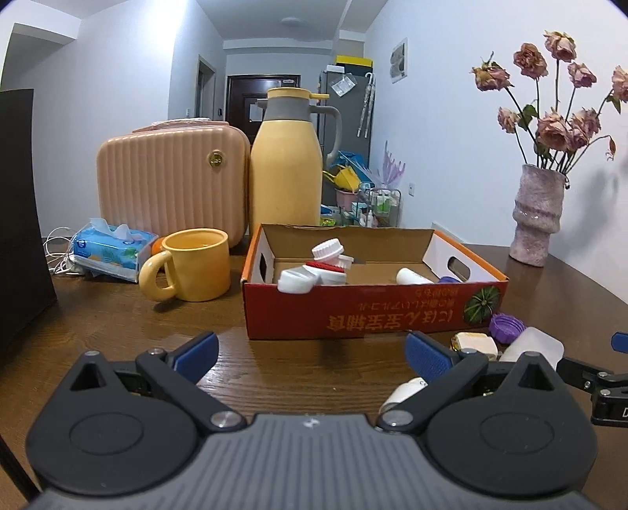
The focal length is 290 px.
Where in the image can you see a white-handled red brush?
(314, 270)

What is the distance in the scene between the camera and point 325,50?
145.82 inches

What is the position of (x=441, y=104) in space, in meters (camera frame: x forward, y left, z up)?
(1.387, -0.735, 0.897)

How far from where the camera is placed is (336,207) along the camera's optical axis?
3018mm

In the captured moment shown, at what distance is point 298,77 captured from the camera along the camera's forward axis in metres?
4.003

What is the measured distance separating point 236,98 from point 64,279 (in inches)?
181.57

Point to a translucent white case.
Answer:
(530, 347)

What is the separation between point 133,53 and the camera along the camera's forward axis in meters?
1.894

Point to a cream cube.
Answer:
[473,341]

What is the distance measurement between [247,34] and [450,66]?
3559 millimetres

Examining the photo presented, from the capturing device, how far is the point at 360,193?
2294 mm

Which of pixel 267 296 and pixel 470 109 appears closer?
pixel 267 296

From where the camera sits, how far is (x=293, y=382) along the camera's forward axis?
257mm

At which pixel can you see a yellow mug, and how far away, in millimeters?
[192, 265], 353 millimeters

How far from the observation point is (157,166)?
0.451 metres

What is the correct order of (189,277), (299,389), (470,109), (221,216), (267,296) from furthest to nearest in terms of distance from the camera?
(470,109) → (221,216) → (189,277) → (267,296) → (299,389)

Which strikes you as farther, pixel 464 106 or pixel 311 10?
pixel 311 10

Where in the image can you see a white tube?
[412,276]

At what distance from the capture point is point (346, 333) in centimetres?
31.8

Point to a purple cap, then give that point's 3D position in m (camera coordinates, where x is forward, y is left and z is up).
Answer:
(506, 323), at (0.318, -0.253, -0.081)

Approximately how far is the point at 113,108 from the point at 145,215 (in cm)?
269.5

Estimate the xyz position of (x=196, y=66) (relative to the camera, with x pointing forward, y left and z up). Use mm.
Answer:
(2673, 1356, 2278)

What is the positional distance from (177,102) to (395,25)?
85.73 inches
